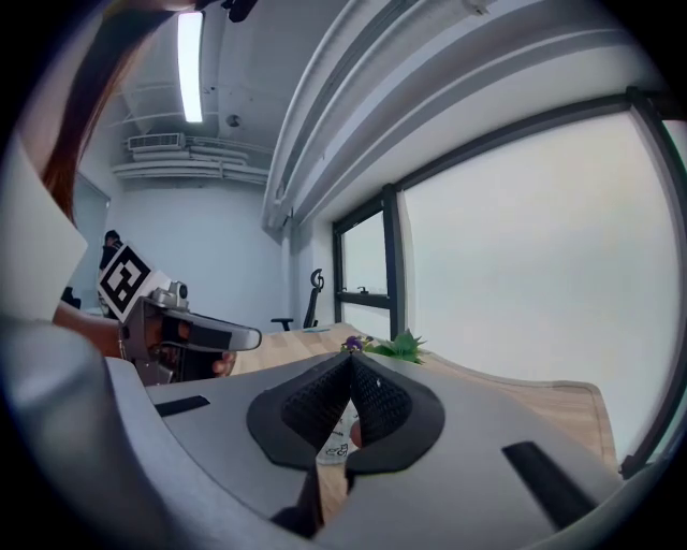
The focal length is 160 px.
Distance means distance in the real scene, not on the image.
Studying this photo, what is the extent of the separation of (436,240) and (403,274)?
13.21 inches

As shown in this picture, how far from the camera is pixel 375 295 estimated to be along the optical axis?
136.9cm

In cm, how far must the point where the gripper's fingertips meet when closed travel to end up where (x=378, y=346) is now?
37.1

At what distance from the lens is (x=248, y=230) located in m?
2.346

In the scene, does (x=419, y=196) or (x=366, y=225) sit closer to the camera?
(x=419, y=196)

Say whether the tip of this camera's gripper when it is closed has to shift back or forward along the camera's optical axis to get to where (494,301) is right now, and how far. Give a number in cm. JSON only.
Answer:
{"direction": "forward", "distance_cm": 54.7}

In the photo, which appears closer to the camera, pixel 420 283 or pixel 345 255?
pixel 420 283

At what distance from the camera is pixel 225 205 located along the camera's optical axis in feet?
7.030

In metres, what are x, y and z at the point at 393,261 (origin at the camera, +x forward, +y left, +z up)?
(1.142, -0.306, 0.086)

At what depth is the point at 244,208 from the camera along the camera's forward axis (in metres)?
2.309

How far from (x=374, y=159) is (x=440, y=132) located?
43.0 centimetres

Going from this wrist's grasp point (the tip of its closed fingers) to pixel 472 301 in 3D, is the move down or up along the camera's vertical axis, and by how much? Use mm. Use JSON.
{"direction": "down", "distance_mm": 99}

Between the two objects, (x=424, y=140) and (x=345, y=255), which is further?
(x=345, y=255)

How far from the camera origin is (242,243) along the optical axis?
2275 millimetres

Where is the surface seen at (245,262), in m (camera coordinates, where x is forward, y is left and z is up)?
(2.282, 1.664, 0.170)

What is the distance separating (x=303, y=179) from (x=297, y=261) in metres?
1.338

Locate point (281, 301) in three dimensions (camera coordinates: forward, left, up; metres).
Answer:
(2.524, 1.139, -0.460)

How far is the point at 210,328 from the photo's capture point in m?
0.126

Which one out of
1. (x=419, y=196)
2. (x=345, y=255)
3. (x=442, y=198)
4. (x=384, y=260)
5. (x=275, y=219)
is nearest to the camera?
(x=442, y=198)

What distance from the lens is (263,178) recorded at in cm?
226.6

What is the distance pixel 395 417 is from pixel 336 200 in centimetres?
153.6

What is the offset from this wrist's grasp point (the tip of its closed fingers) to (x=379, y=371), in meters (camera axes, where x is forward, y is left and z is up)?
(-0.020, -0.024, -0.005)

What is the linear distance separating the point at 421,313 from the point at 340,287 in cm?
106.7

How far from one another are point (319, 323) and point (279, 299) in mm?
1091

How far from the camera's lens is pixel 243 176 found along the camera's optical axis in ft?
6.876

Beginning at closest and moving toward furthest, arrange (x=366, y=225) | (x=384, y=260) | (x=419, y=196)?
(x=419, y=196) < (x=384, y=260) < (x=366, y=225)

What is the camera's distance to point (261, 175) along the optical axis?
7.302ft
